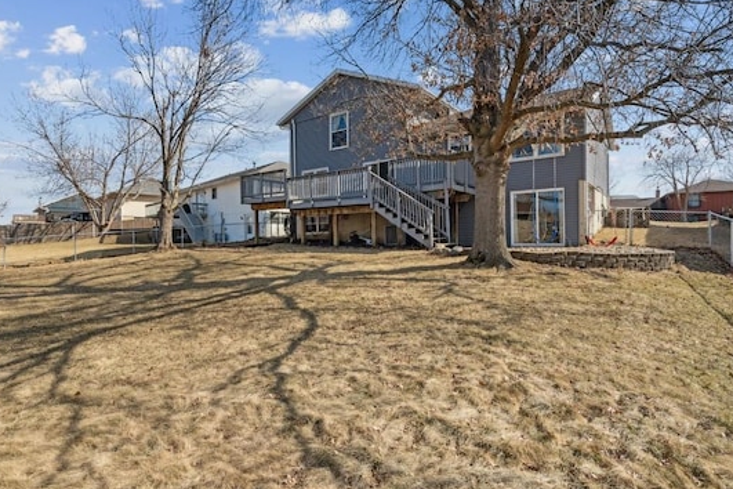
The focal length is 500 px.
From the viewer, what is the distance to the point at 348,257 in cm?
1298

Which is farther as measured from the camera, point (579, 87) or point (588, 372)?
point (579, 87)

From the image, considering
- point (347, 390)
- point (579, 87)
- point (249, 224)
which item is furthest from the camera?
point (249, 224)

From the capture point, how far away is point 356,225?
19.8 metres

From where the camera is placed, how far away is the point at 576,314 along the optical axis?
6.97m

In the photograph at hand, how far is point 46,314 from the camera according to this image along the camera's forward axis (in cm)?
884

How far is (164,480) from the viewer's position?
3.62 m

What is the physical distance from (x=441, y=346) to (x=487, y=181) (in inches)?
198

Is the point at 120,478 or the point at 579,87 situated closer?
the point at 120,478

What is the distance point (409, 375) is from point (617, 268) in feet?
22.2

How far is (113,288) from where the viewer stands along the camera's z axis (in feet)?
35.1

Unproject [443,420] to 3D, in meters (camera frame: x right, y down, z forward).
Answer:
(0.65, 1.49, 4.22)

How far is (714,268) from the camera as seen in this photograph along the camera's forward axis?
1134cm

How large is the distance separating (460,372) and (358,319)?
221 centimetres

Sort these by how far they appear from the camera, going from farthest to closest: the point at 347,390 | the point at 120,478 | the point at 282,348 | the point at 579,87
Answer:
the point at 579,87
the point at 282,348
the point at 347,390
the point at 120,478

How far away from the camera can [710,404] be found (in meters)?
4.51

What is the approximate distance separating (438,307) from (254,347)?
109 inches

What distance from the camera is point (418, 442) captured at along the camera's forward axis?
393 cm

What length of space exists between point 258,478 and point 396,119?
835 centimetres

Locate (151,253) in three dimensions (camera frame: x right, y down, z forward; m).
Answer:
(-7.83, 0.32, 17.88)

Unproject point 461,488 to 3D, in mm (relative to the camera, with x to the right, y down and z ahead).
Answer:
(634, 1627, 3348)

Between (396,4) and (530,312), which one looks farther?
(396,4)

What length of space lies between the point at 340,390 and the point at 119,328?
444 centimetres
